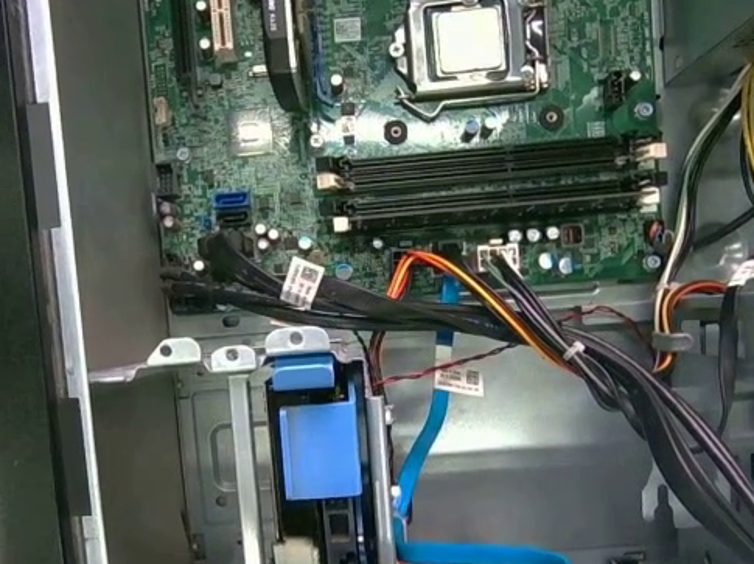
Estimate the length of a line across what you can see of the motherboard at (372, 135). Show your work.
Physical span ~ 24.3 cm
Edges: (153, 135), (658, 135)
Span in pixels = 658 - 153 = 505 px
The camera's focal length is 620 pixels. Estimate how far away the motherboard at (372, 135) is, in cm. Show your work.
Depth = focal length * physical span / span in pixels = 620 * 24.3 / 505 = 29.8 cm
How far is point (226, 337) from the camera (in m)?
0.32
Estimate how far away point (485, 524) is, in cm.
33.0
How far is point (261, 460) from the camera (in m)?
0.18
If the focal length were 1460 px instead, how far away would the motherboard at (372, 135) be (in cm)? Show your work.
Depth = focal length * physical span / span in pixels = 1460 * 24.3 / 505 = 70.3 cm
